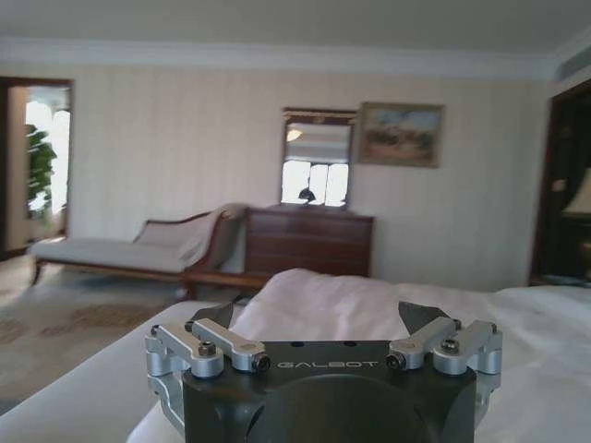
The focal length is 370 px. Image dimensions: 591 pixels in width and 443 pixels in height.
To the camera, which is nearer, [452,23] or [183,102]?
[452,23]

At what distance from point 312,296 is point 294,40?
2.793 metres

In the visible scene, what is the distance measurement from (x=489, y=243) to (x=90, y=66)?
4.417 meters

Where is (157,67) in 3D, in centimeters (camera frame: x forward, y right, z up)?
(369.5, -142.9, 162.3)

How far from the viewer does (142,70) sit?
3.711 meters

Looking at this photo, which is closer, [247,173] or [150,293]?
[150,293]

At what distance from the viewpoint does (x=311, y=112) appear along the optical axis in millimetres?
3551

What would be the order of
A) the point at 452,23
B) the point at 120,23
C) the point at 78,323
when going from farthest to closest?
the point at 120,23 > the point at 452,23 > the point at 78,323

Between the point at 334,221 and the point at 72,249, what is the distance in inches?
91.25

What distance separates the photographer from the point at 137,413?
2.785 feet

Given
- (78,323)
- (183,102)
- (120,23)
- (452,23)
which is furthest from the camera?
(183,102)

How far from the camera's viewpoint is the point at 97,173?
150.29 inches

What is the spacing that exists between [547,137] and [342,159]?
6.160 feet

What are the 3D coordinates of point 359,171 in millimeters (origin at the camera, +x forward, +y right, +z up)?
(3580, 610, 544)

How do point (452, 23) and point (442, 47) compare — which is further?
point (442, 47)

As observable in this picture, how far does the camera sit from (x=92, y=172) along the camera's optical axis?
3.820 metres

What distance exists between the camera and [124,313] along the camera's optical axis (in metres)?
2.709

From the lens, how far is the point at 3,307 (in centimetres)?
261.8

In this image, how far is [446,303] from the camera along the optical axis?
138.3 cm

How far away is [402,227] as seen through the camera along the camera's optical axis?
3.578 metres

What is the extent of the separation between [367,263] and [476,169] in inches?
56.94

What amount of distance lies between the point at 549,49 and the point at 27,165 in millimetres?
5618

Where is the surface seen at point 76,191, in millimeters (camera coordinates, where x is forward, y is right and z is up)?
(3845, -2352, 374)
